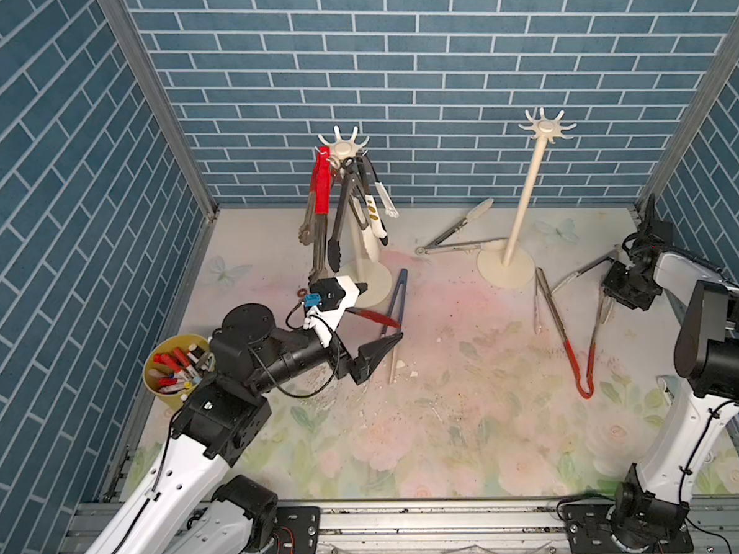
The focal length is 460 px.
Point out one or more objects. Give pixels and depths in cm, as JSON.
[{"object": "black silicone tongs", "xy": [355, 173], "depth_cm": 75.9}, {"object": "steel tongs red handles", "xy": [545, 286], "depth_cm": 105.7}]
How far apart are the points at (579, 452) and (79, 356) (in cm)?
89.6
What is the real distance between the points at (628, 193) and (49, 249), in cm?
127.8
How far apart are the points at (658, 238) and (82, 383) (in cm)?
105.2
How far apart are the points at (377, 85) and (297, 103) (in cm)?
18.9
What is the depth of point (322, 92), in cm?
101.0
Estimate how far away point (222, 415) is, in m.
0.510
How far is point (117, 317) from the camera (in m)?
0.875
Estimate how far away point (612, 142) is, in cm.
111.9
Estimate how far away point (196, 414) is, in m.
0.509
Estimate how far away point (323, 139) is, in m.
0.768
